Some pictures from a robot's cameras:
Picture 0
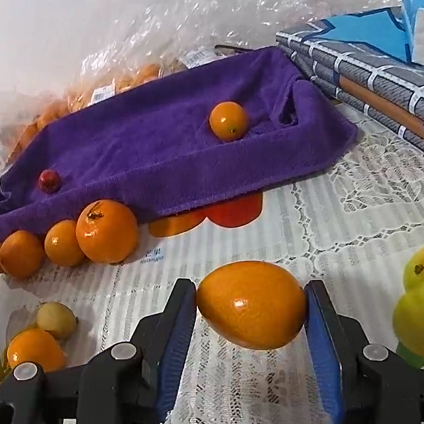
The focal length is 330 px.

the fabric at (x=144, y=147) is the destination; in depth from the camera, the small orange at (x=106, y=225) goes farther
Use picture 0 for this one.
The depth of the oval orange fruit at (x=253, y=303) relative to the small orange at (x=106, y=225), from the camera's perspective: closer.
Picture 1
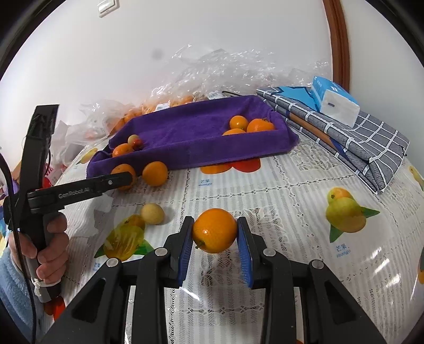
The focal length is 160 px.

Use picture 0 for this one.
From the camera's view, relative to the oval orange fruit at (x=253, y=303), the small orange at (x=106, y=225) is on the left.
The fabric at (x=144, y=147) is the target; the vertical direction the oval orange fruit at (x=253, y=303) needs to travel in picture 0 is up.
